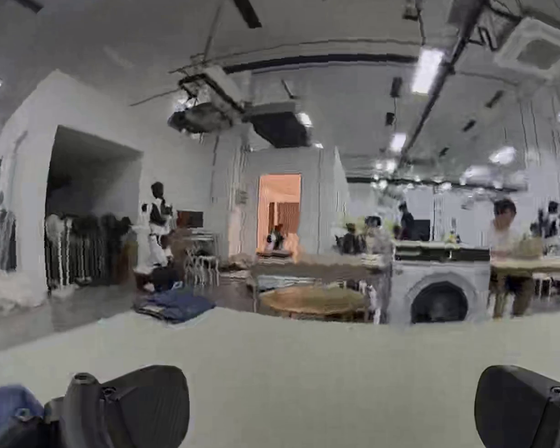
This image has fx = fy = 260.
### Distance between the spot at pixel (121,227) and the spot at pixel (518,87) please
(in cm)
approx. 978.5cm

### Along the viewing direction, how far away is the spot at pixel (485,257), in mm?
approx. 1105mm

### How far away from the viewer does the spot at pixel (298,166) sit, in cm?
approx. 652.7cm

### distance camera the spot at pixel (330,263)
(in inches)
approx. 56.4in

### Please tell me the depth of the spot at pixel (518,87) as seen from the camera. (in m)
approx. 4.348m

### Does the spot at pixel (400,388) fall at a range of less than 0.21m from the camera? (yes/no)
no

